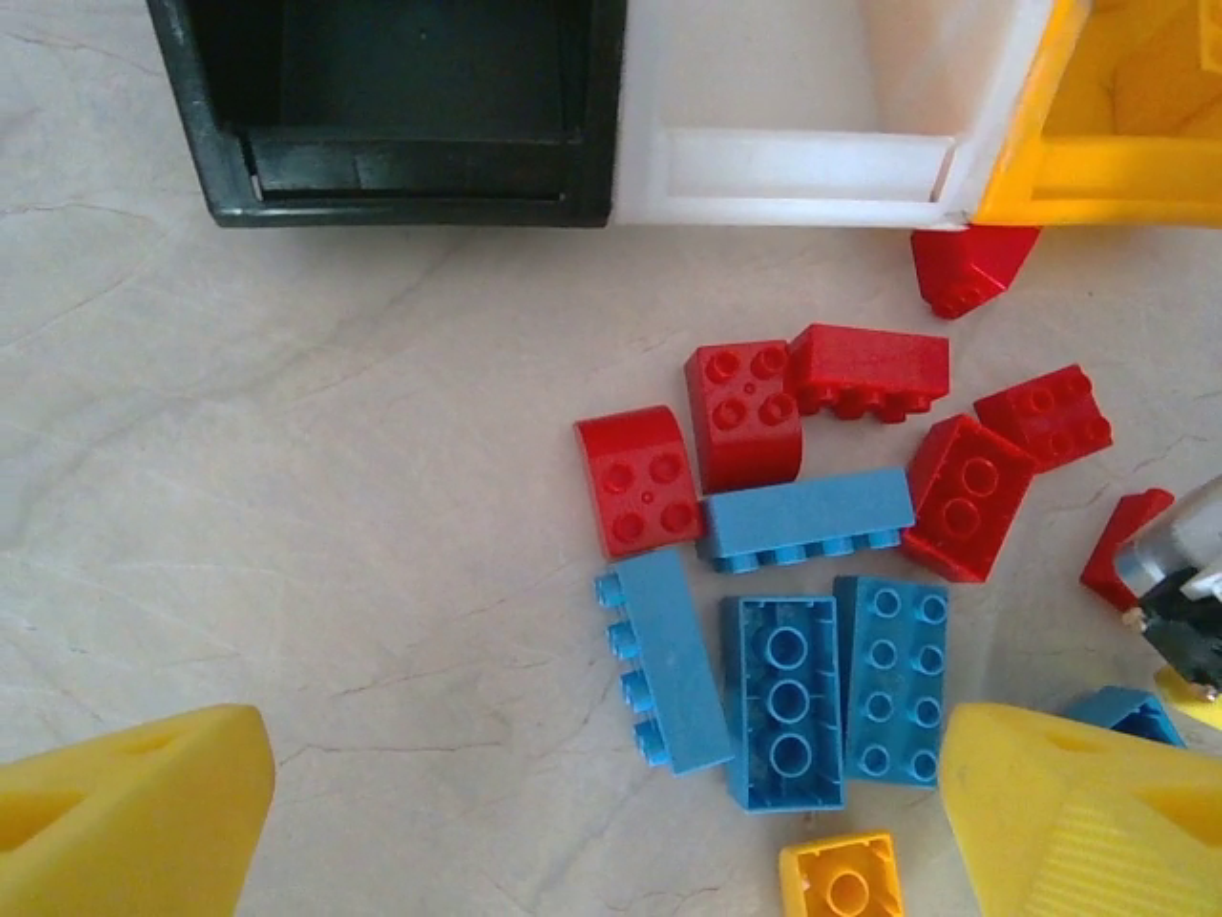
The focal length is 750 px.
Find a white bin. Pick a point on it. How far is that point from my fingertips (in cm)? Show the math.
Where the fingertips would meet: at (606, 744), depth: about 9.3 cm
White bin: at (774, 113), depth: about 28.4 cm
Ahead = object depth - fingertip depth = 28.4 - 9.3 = 19.1 cm
Right of the fingertips: about 6.5 cm
Down from the fingertips: about -16.7 cm
Distance = sqrt(ahead^2 + right^2 + down^2) = sqrt(19.1^2 + 6.5^2 + (-16.7)^2) = 26.2 cm
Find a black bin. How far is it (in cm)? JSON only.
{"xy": [329, 109], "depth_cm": 26.2}
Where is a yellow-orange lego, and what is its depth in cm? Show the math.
Pixel: (842, 877)
Edge pixels: (781, 874), (898, 874)
Size in the image = 898 - 781 = 117 px
True size: about 3.5 cm
Depth = focal length * true size / size in the image = 750 * 3.5 / 117 = 22.4 cm
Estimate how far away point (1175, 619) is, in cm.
16.7
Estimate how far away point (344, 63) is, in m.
0.266
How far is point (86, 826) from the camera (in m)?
0.063
